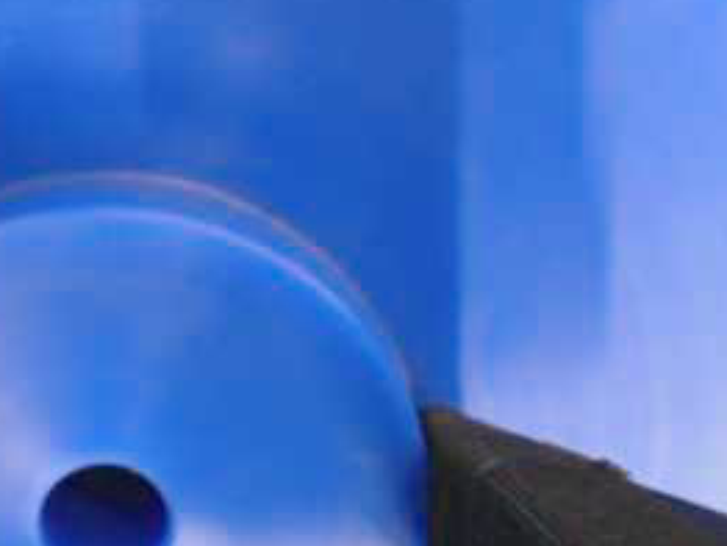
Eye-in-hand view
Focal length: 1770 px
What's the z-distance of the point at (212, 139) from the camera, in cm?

Approximately 17.4 cm.

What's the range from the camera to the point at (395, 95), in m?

Approximately 0.176 m.

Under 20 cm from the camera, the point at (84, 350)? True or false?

True.

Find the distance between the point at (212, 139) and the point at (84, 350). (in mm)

Approximately 28 mm.

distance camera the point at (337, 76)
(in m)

Approximately 0.175 m.

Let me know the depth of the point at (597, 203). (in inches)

Approximately 7.2 in.

